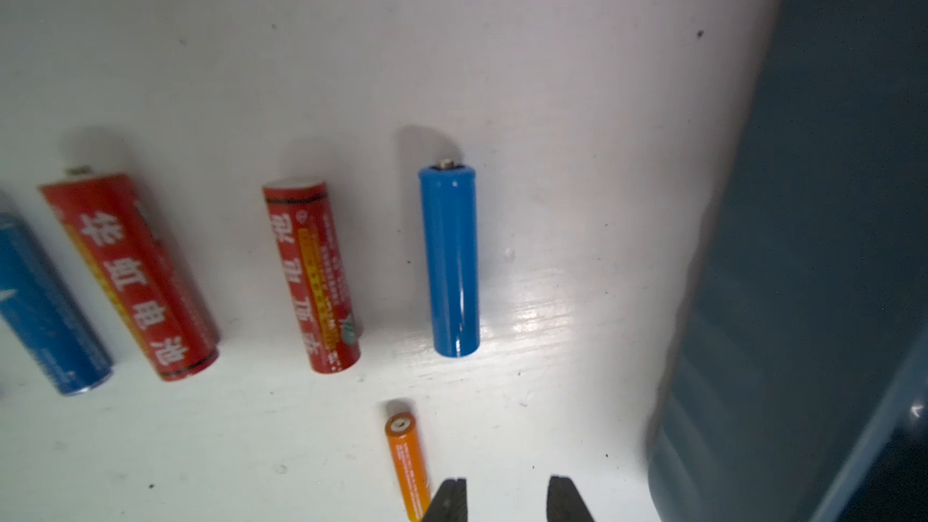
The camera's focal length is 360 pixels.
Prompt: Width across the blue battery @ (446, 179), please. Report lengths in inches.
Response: 0.5

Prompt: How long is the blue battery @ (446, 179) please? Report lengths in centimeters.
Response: 4.9

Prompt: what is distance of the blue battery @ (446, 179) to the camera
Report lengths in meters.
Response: 0.083

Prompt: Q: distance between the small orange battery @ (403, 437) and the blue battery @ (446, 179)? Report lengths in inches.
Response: 3.1

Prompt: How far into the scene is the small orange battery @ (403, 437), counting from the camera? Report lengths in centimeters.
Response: 11.7

